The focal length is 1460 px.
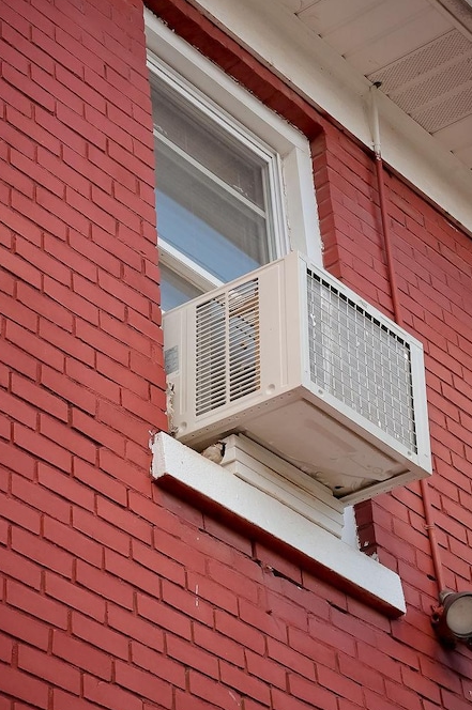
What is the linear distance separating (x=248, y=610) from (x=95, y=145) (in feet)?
5.59

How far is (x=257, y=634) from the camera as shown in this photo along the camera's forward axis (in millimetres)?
4483

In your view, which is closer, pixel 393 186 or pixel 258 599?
pixel 258 599

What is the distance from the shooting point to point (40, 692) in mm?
3683

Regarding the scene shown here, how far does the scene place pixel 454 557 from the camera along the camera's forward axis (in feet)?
18.6

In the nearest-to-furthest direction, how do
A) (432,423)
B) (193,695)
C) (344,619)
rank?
1. (193,695)
2. (344,619)
3. (432,423)

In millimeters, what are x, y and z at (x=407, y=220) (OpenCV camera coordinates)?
(794, -622, 6744)

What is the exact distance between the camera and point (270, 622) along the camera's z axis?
4557 mm

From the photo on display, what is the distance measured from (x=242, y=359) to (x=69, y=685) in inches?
51.1

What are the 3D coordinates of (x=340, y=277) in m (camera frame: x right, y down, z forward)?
(0.43, -0.32, 5.94)

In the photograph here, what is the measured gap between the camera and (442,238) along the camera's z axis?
6.94m

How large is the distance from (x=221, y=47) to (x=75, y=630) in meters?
3.05

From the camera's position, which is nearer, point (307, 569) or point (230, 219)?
point (307, 569)

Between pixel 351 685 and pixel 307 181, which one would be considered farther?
pixel 307 181

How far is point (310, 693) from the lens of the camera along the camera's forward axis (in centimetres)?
456

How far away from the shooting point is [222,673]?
14.1 feet

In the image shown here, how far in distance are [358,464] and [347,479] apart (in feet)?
0.41

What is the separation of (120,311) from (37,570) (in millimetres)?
1117

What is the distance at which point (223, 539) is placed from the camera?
458 cm

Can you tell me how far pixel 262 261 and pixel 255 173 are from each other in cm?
53

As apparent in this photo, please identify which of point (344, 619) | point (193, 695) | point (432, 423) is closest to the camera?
point (193, 695)

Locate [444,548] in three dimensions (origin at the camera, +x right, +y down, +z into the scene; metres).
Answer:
(0.81, 0.75, 5.64)

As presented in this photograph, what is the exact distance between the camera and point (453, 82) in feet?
22.4
